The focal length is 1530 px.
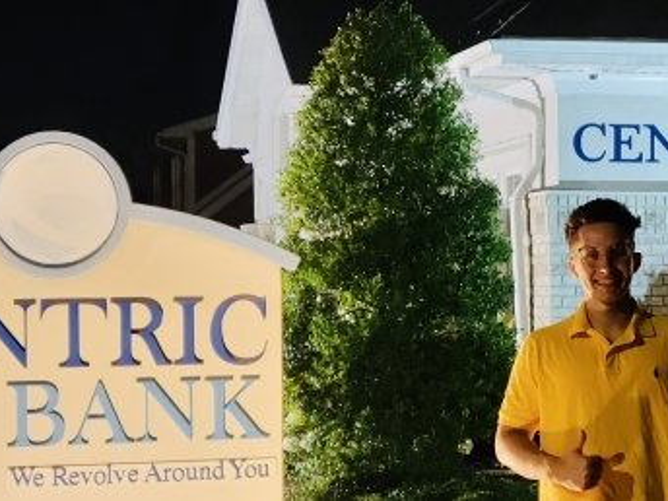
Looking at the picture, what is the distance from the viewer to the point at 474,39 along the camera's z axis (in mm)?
10555

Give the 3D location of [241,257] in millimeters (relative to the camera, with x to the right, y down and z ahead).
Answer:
(-316, 23, 5280)

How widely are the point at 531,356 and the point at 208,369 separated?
143 cm

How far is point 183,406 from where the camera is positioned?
17.0ft

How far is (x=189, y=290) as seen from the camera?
5.24 meters

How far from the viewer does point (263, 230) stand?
1353 cm

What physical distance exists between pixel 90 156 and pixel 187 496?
3.87ft

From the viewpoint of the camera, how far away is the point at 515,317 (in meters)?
10.2

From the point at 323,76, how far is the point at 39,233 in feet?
14.2

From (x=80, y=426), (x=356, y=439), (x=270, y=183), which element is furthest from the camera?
(x=270, y=183)

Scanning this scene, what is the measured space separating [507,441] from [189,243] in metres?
1.53

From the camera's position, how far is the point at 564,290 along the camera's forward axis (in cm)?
996

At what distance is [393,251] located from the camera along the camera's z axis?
904 centimetres

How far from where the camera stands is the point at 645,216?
10001mm

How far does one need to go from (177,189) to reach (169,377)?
2611cm

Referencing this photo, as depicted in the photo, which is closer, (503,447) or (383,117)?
(503,447)

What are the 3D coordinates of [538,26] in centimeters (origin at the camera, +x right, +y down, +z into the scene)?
(133, -146, 993)

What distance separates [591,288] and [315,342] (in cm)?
489

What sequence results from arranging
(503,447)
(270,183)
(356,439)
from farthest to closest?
(270,183) → (356,439) → (503,447)

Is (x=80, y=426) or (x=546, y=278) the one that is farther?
(x=546, y=278)

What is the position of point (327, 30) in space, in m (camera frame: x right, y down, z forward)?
(-0.05, -1.69, 11.75)

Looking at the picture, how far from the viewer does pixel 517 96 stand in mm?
10340

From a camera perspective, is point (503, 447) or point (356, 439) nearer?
point (503, 447)
